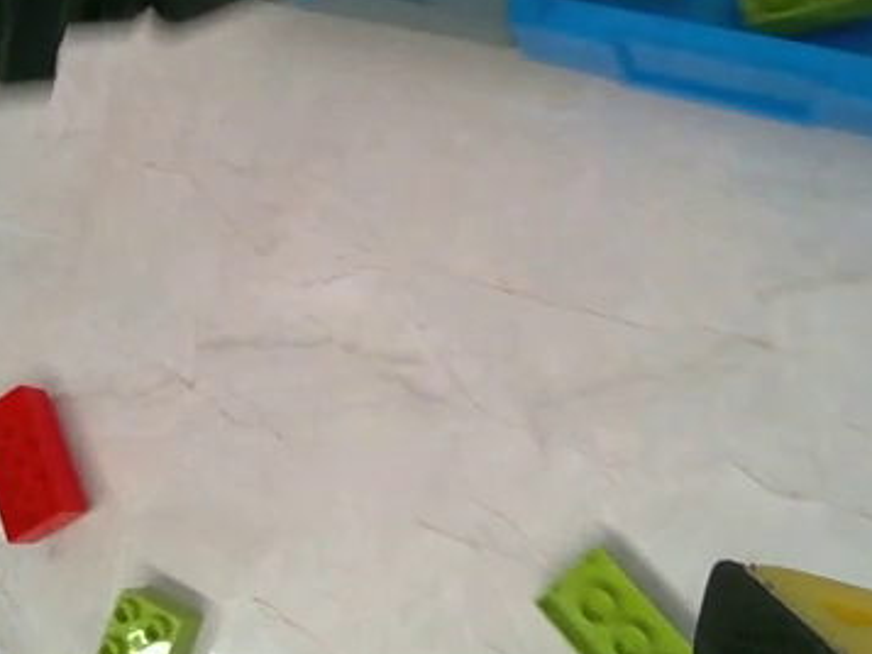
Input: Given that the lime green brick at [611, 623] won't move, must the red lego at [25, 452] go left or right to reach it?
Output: right
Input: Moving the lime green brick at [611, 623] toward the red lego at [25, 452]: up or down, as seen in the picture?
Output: up
